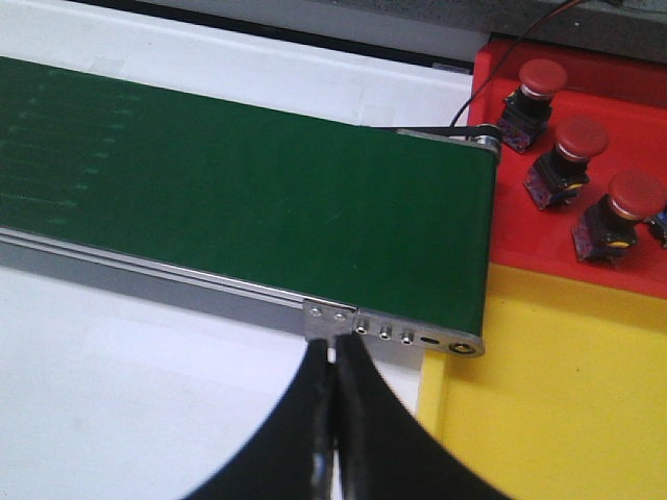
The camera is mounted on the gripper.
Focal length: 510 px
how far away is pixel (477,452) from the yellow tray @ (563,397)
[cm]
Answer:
7.3 centimetres
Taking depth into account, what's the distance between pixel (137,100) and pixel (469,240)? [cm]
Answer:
27.2 centimetres
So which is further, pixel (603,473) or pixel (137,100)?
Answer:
Pixel (137,100)
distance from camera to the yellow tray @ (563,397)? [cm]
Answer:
35.5 centimetres
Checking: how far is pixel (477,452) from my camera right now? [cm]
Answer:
33.6 centimetres
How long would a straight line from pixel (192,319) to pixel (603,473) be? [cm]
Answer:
29.6 centimetres
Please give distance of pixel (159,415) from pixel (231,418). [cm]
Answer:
4.8 centimetres
